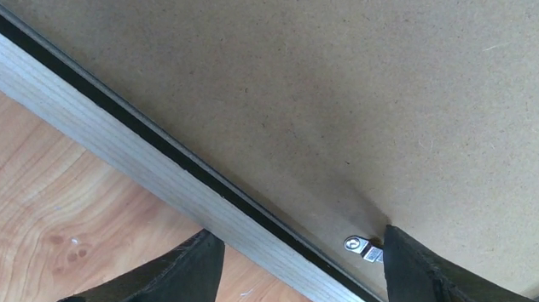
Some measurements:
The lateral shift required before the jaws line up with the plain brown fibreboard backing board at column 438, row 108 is 0.046 metres to the right.
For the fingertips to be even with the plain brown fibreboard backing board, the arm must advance 0.019 metres.
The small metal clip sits 0.024 metres from the gripper's fingertips.
